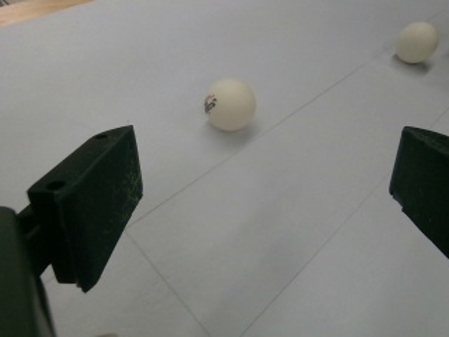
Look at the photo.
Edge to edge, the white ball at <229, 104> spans 3.8 centimetres.
